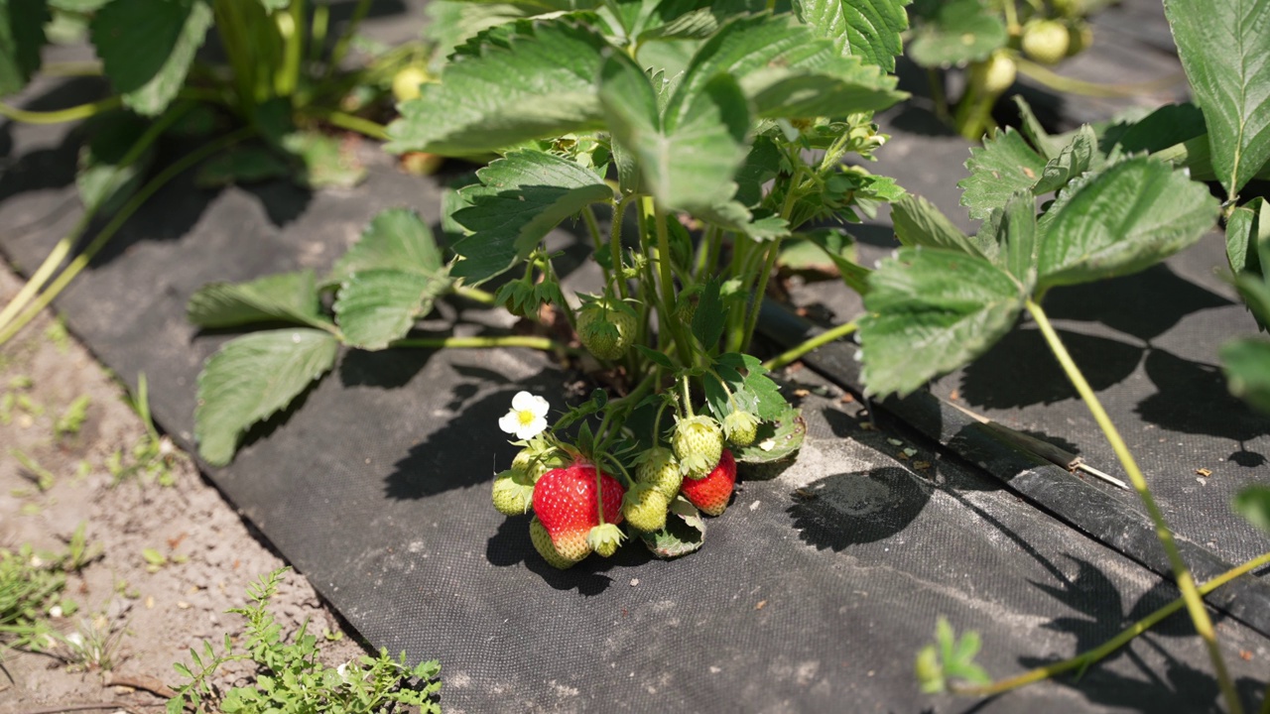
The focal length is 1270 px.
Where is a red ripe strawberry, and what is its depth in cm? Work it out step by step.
Position in the image: (574, 506)
Edges: (557, 550), (592, 465)
Apparent size = √((592 - 557)² + (550 - 465)²) = 92 px
Actual size ≈ 3.5 cm
Distance from the camera = focal length · actual size / apparent size = 1270 · 3.5 / 92 = 48.3 cm
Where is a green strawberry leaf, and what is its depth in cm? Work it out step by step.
Position in the image: (786, 71)
Edges: (695, 57), (906, 94)
Apparent size = √((906 - 695)² + (94 - 57)²) = 214 px
Actual size ≈ 7.3 cm
Distance from the camera = focal length · actual size / apparent size = 1270 · 7.3 / 214 = 43.3 cm
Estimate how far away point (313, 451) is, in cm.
60.8
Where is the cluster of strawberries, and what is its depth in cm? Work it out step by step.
Position in the image: (604, 497)
Edges: (500, 512), (752, 441)
Apparent size = √((752 - 500)² + (512 - 441)²) = 262 px
Actual size ≈ 10.0 cm
Distance from the camera = focal length · actual size / apparent size = 1270 · 10.0 / 262 = 48.5 cm
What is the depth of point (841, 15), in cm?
50.5
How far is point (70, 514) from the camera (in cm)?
64.9
